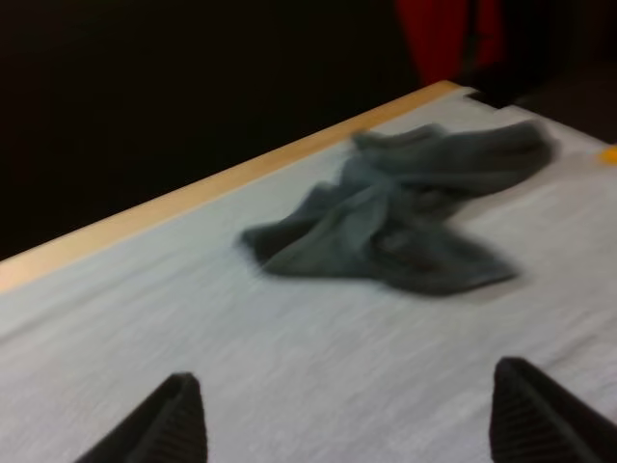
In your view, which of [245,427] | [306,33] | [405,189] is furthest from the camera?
[306,33]

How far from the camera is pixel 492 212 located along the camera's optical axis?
2.028ft

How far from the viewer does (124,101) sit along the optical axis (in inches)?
31.46

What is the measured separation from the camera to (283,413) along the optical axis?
444mm

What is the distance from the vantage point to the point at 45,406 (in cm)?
47.6

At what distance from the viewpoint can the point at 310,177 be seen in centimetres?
71.7

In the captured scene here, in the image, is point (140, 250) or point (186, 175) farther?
point (186, 175)

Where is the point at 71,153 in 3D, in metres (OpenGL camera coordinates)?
(-0.341, 0.120, -0.806)

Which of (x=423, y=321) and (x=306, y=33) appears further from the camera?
(x=306, y=33)

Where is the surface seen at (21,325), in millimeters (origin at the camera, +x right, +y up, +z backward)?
(-282, -79, -556)

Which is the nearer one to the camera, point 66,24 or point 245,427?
point 245,427

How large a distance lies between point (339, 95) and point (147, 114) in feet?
0.984

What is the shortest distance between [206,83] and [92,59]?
15.3 cm

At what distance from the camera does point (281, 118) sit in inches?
36.00

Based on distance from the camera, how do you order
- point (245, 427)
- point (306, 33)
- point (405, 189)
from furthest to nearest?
point (306, 33) → point (405, 189) → point (245, 427)

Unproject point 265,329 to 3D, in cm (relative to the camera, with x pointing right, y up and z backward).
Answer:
(-5.0, -7.7, -51.6)

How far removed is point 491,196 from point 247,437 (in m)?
0.370

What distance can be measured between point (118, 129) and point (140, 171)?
70mm

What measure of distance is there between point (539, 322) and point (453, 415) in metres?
0.120

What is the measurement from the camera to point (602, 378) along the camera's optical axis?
0.440 m

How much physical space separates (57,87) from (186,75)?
165 millimetres

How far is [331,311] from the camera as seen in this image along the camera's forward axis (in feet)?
1.721

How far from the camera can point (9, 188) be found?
79.5cm
